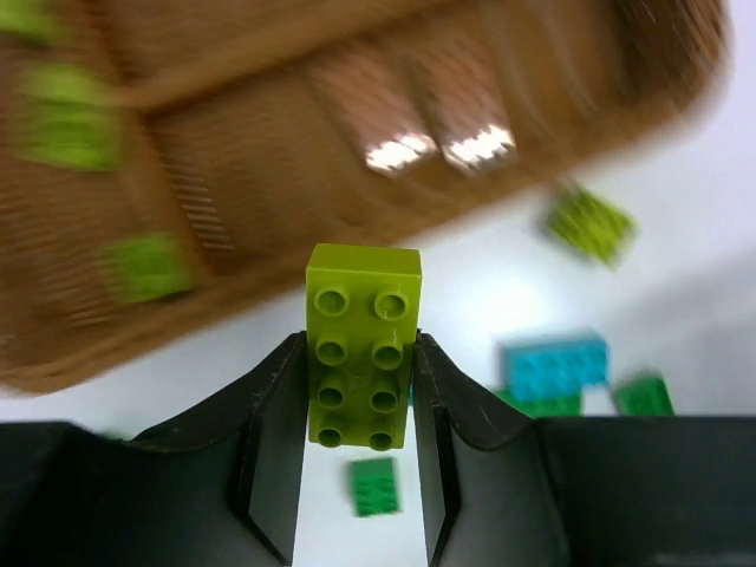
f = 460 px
1. How far off are the gripper fingertips from the lime green brick at pixel (363, 288) in inches?
About 1.2 in.
